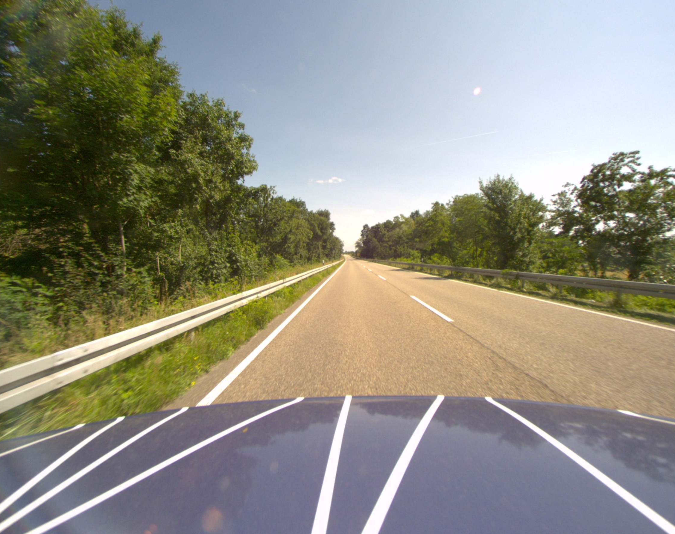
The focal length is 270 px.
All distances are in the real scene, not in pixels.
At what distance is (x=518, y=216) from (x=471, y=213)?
10690 mm

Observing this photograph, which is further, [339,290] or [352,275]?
[352,275]

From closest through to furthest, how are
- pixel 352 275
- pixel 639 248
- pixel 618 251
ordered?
pixel 639 248, pixel 618 251, pixel 352 275

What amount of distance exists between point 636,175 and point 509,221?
634cm

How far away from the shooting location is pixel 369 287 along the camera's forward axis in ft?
46.4

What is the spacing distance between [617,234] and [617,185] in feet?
7.64

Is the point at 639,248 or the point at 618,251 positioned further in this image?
the point at 618,251

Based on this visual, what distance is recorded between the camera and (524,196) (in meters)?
17.6

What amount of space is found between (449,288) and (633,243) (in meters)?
7.44

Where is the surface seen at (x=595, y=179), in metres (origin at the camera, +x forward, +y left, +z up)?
(12.31, -12.17, 4.13)

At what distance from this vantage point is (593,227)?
13087 millimetres

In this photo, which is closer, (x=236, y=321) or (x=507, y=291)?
(x=236, y=321)

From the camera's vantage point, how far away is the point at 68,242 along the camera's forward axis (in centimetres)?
823

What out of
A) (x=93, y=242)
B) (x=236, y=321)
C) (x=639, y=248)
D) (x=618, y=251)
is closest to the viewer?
(x=236, y=321)

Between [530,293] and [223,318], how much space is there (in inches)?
442

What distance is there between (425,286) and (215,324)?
11334 mm

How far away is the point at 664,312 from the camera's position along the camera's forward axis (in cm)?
707

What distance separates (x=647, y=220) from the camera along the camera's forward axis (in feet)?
33.9

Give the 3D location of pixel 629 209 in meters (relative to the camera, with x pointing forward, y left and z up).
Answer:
(11.57, -12.99, 2.55)

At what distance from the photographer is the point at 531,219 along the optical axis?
20.4 m

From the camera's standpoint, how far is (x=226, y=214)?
12.3 metres

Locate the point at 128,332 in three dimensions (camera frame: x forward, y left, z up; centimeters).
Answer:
(601, 444, -139)

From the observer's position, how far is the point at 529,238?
55.6 ft
